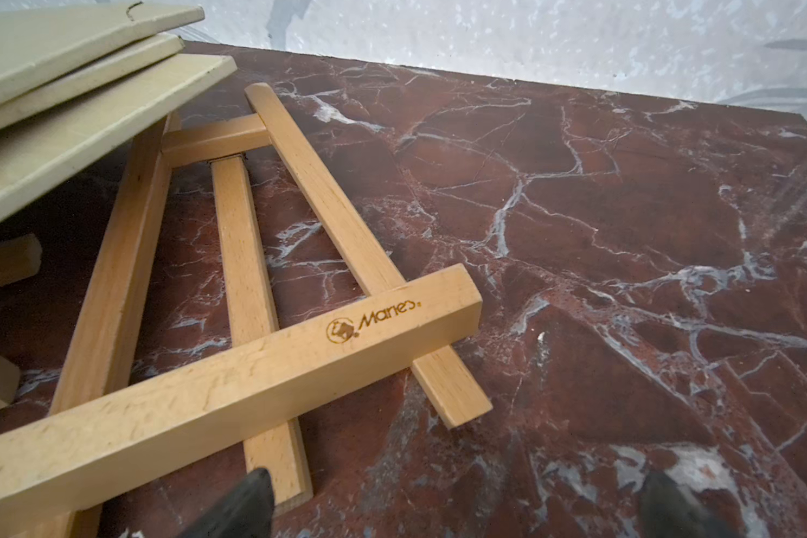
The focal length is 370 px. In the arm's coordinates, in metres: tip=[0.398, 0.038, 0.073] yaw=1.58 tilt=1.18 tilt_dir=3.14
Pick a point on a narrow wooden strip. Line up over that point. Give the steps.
Narrow wooden strip: at (65, 462)
Going straight down, the gripper lands at: (450, 529)
Error right in the picture ≈ -0.119 m
Error up in the picture ≈ 0.008 m
Picture right, in the arm's axes = (cos(yaw), sin(yaw)) = (cos(1.58), sin(1.58)) = (-0.009, 1.000)
Picture up, in the arm's axes = (-sin(yaw), cos(yaw)) = (-1.000, -0.009)
Move = error right × picture right + error up × picture up = -0.119 × (-0.009, 1.000) + 0.008 × (-1.000, -0.009) = (-0.007, -0.119) m
Goal = tip + move = (0.398, 0.038) + (-0.007, -0.119) = (0.391, -0.081) m
Length of the move = √((-0.007)² + (-0.119)²) = 0.119 m
Lined up before moving (within 0.02 m)? 0.119 ≥ 0.02, so no
